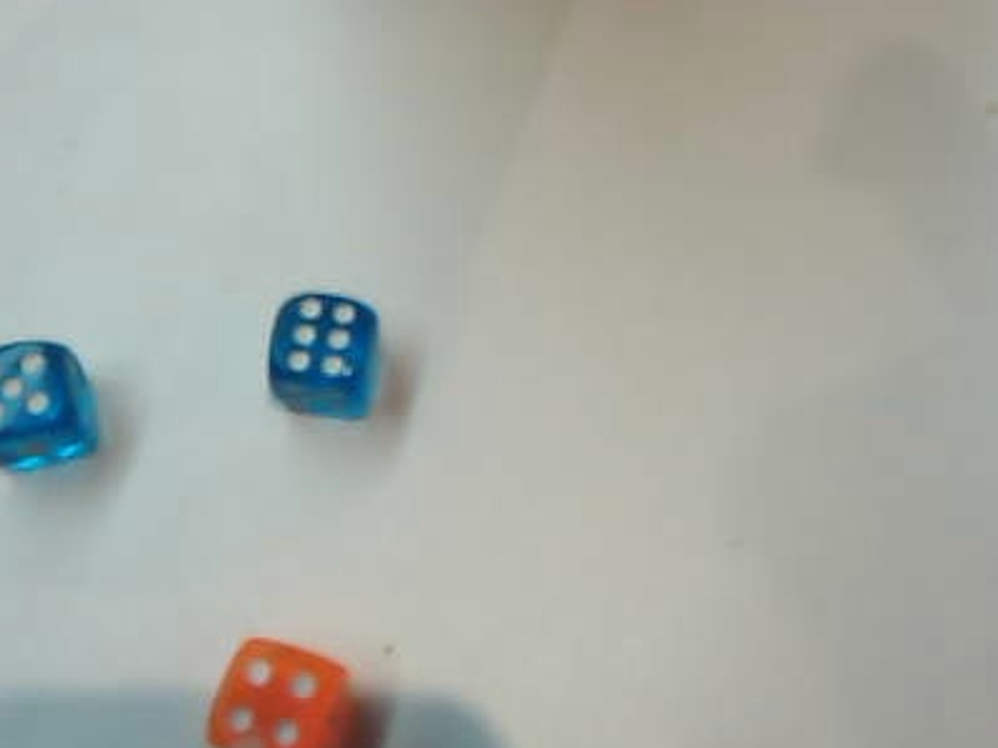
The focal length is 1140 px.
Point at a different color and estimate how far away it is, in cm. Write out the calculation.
Location: (283, 703)
Edge pixels: (221, 683), (354, 730)
Apparent size = sqrt((354 - 221)^2 + (730 - 683)^2) = 141 px
Physical size: about 1.6 cm
Distance = focal length * physical size / apparent size = 1140 * 1.6 / 141 = 12.9 cm
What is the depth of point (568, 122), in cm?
16.0
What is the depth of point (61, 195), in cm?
15.1
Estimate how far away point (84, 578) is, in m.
0.133
